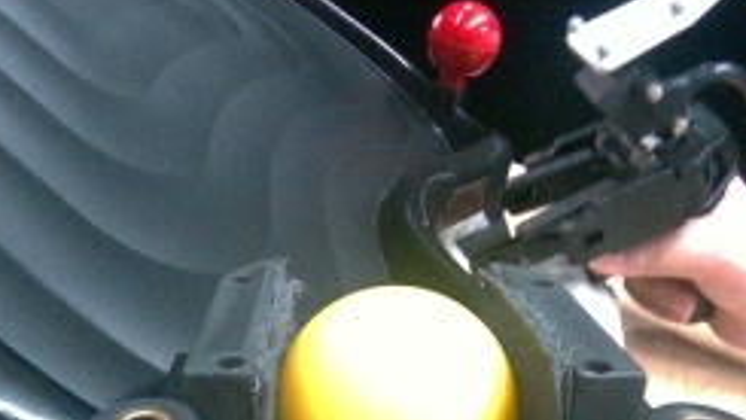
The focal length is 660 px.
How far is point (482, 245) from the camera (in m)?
0.323
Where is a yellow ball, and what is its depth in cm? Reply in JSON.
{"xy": [397, 400], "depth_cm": 8.1}
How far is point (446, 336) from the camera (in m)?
0.088
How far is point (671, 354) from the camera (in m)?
0.366
